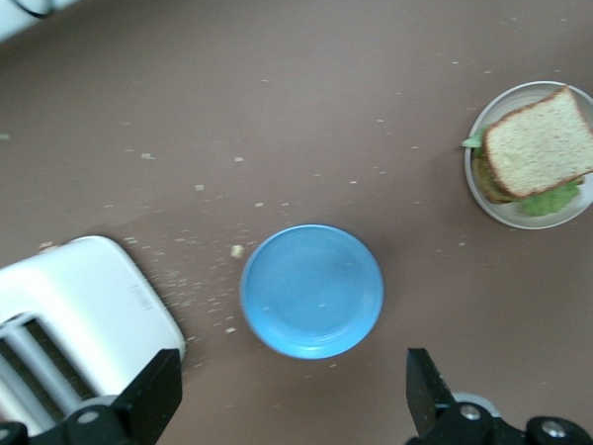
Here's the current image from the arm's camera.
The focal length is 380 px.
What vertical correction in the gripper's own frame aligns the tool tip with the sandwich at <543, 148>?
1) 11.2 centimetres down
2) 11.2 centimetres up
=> 2
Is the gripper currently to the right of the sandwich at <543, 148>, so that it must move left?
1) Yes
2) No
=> 2
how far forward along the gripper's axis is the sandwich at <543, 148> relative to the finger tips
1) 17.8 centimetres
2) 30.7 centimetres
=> 2
